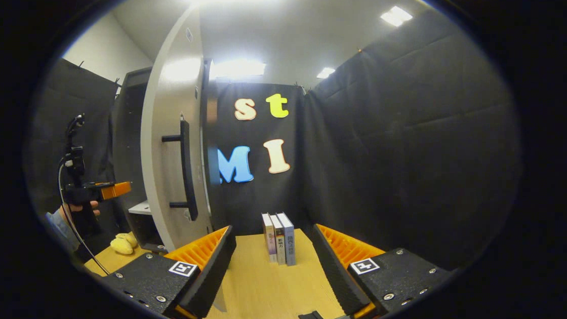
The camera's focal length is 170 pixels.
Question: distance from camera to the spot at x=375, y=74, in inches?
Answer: roughly 25.3 inches

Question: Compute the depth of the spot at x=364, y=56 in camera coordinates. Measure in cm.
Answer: roughly 68.9 centimeters

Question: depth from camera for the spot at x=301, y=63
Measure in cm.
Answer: roughly 262.2 centimeters

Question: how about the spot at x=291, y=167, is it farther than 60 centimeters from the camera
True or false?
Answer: true

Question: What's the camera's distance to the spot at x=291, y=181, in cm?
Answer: roughly 114.9 centimeters

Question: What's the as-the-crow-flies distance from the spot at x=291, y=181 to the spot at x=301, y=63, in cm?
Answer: roughly 274.1 centimeters

